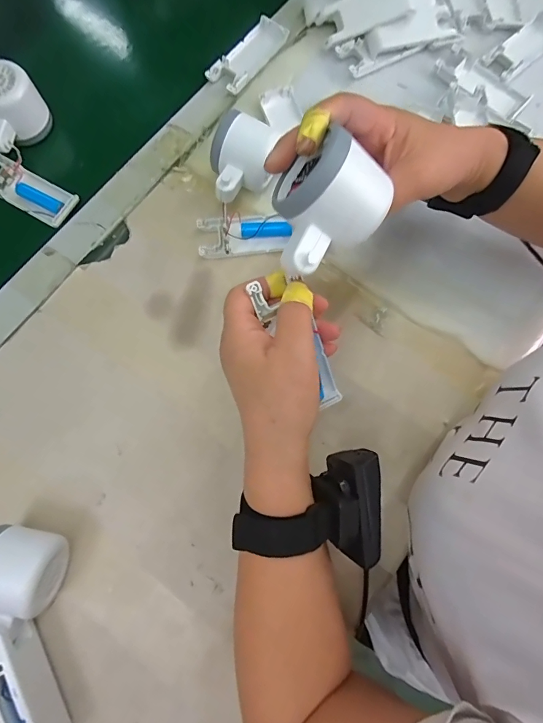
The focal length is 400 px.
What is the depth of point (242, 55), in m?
0.45
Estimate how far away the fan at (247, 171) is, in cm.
39.7
